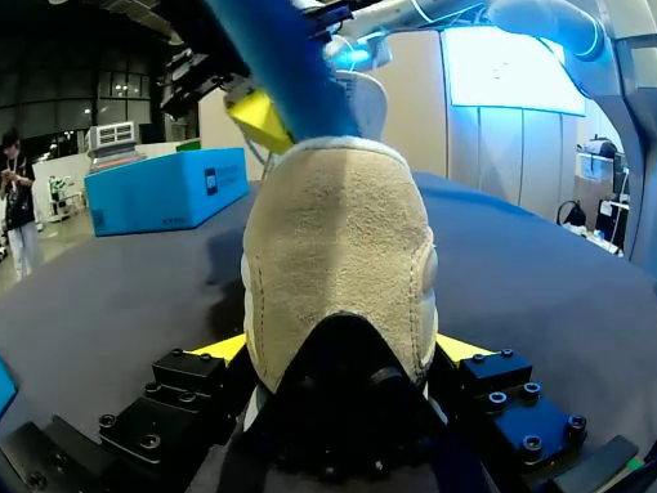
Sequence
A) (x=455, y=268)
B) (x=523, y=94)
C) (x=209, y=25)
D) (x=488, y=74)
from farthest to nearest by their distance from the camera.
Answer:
(x=488, y=74)
(x=523, y=94)
(x=455, y=268)
(x=209, y=25)

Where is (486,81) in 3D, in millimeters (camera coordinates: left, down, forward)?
(-1110, -1166, 1432)

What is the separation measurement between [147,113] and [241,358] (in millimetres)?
6765

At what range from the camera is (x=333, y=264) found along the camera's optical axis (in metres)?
0.070

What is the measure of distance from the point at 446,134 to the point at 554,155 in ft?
4.008

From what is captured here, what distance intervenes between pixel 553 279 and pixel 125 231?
699 millimetres

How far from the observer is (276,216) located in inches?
2.82

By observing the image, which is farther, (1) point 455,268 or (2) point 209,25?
(1) point 455,268

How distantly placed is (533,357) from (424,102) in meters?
2.252

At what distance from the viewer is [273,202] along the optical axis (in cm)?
7.2

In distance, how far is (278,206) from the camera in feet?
0.233

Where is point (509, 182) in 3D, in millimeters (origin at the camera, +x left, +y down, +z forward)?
(-1677, -585, 2076)

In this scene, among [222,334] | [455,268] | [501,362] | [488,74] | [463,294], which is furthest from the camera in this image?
[488,74]

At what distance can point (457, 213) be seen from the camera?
447 mm

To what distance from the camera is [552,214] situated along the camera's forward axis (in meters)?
2.088

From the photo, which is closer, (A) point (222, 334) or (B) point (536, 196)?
(A) point (222, 334)

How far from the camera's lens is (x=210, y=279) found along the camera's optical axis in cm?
26.8

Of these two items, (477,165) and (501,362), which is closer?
(501,362)

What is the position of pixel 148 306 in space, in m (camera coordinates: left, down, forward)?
(0.172, 0.059, 0.215)

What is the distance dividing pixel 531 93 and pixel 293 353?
6.861ft

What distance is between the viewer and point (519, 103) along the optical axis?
133.3 centimetres

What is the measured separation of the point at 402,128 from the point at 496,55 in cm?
100.1

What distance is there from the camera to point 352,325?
68mm
